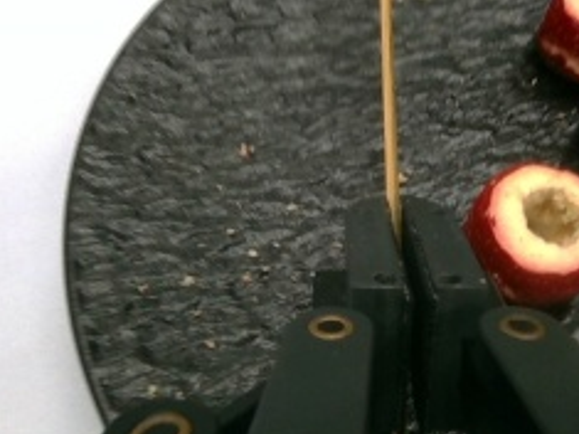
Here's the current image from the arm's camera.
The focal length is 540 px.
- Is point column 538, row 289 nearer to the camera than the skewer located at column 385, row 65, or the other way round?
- Point column 538, row 289.
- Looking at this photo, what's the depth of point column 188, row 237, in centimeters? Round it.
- 12 centimeters.
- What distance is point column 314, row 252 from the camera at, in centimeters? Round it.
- 12 centimeters.
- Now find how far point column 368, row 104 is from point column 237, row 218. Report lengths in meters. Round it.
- 0.05 meters.
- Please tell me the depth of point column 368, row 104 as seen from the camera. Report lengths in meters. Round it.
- 0.14 meters.
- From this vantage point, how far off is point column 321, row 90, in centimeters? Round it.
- 14 centimeters.
